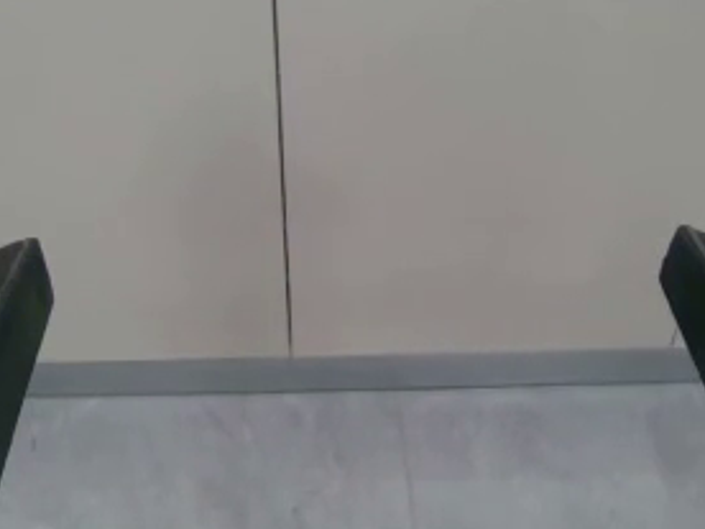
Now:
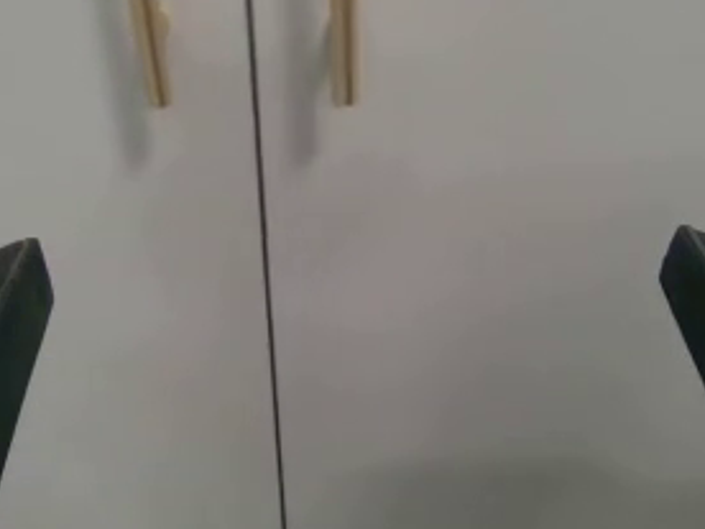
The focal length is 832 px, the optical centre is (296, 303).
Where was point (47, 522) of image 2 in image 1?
[111, 284]
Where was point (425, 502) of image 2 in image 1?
[392, 266]
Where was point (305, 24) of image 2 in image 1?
out of view
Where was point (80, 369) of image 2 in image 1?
[145, 139]
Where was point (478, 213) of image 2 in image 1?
[418, 10]
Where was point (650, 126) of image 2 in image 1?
out of view
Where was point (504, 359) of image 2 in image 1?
[442, 132]
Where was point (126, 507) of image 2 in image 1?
[171, 269]
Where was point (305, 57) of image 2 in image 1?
out of view
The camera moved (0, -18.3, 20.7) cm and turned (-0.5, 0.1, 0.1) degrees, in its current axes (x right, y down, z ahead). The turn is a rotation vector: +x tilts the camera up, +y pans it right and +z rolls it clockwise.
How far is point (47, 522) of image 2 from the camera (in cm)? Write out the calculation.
Same point in image 1: (111, 284)
Lens distortion: small
Corrected for the turn = (111, 284) rotated by (0.5, -0.1, -0.1) degrees = (109, 277)
Parallax in y = 277 - 522 = -245 px
Pixels from centre = 277 - 303 = -26 px
Depth = (focal length * move down - pixels from centre * move ahead) / parallax = (832 * (-18.3) - (-26) * 20.7) / (-245) = (-15225.6 - (-538.2)) / (-245) = -14687.4 / (-245) = 59.9 cm
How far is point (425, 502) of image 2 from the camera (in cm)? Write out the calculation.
Same point in image 1: (392, 266)
Lens distortion: small
Corrected for the turn = (392, 266) rotated by (0.5, -0.1, -0.1) degrees = (390, 259)
Parallax in y = 259 - 502 = -243 px
Pixels from centre = 259 - 303 = -44 px
Depth = (focal length * move down - pixels from centre * move ahead) / parallax = (832 * (-18.3) - (-44) * 20.7) / (-243) = (-15225.6 - (-910.8)) / (-243) = -14314.8 / (-243) = 58.9 cm
